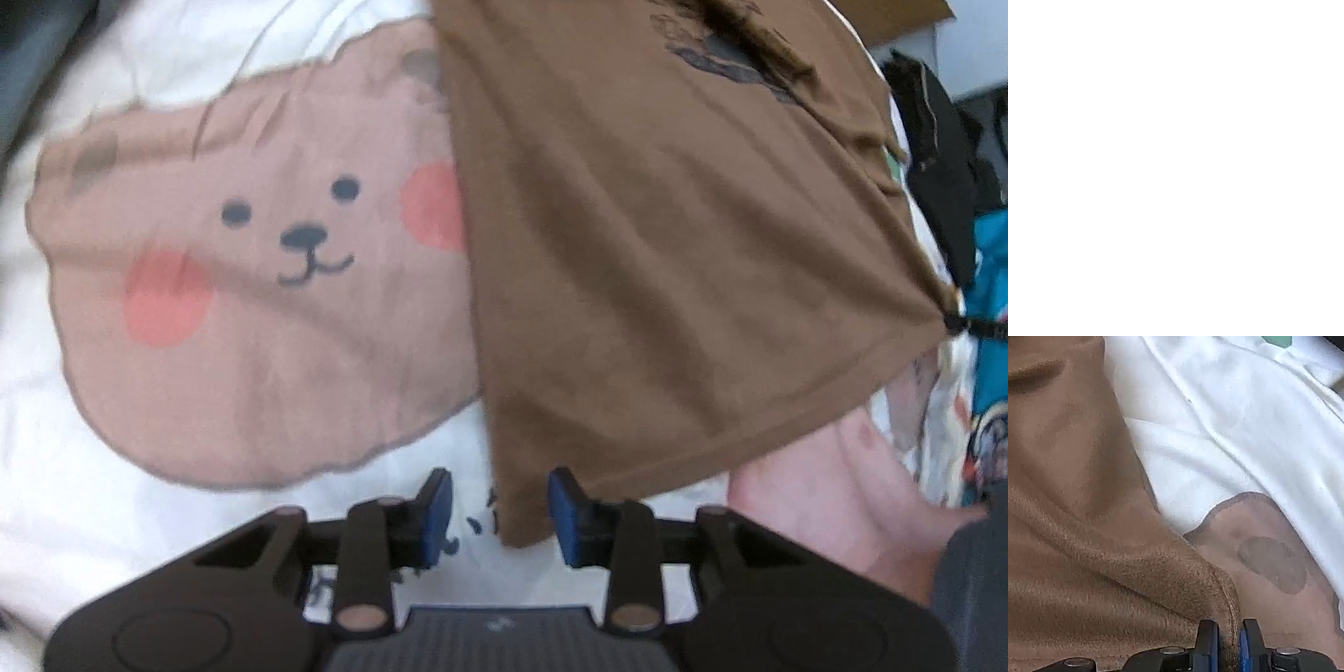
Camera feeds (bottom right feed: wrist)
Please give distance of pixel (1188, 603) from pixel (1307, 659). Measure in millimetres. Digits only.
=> 75
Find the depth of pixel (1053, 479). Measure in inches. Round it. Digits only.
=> 8
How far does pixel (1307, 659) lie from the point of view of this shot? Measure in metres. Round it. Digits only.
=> 0.09
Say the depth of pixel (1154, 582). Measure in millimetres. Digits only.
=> 168
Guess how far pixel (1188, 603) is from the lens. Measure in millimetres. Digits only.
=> 164
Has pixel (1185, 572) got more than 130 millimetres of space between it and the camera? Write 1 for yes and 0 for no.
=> 1
